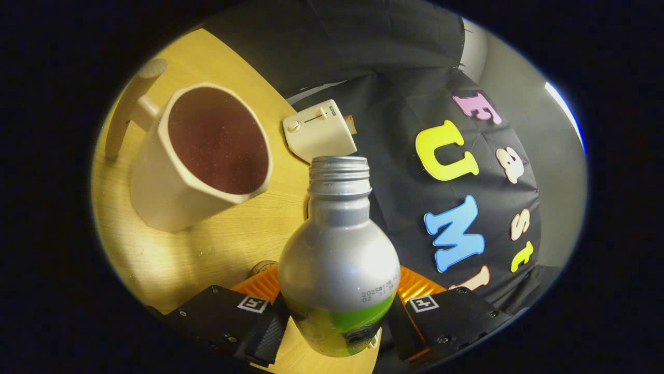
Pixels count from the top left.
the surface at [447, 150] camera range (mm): 609
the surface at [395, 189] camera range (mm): 638
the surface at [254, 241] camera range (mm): 159
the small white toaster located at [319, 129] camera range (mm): 362
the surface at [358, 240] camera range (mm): 74
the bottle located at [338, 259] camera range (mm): 68
